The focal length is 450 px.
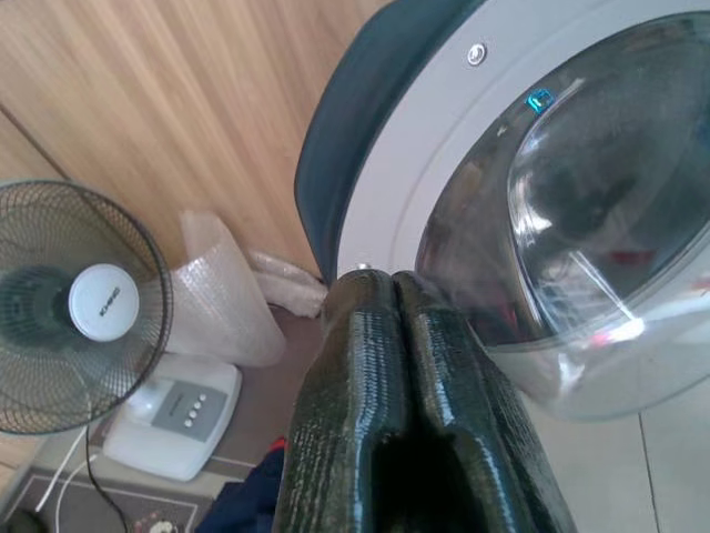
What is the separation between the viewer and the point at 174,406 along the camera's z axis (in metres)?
0.87

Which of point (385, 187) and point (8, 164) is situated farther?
point (8, 164)

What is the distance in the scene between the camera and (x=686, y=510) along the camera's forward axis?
62.4cm

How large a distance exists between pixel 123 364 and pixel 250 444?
300mm

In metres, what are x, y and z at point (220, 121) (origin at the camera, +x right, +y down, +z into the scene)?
(-0.235, -0.240, 0.761)

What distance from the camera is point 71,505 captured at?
85.6cm

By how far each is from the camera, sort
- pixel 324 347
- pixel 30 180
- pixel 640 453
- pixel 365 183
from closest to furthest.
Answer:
pixel 324 347, pixel 365 183, pixel 30 180, pixel 640 453

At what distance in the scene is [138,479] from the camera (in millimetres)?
859

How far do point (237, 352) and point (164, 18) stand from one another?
1.948 feet

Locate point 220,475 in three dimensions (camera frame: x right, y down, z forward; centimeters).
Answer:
(-25.5, 38.6, 82.4)

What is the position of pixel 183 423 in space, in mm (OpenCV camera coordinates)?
(-333, 301, 852)

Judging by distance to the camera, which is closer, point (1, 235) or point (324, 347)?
point (324, 347)

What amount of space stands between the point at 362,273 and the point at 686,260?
0.36m

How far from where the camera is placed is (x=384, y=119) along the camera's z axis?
0.27m

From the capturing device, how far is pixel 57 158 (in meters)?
0.94

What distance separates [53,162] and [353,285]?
1101 mm

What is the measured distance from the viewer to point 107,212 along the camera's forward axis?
25.50 inches

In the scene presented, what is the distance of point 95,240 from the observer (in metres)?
0.63

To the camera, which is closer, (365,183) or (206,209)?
(365,183)

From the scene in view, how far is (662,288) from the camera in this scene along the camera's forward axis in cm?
34.8

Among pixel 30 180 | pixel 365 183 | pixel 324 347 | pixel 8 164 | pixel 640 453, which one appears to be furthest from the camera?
pixel 8 164

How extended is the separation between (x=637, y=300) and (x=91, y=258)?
2.136 feet

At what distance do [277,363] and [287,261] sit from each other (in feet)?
0.73
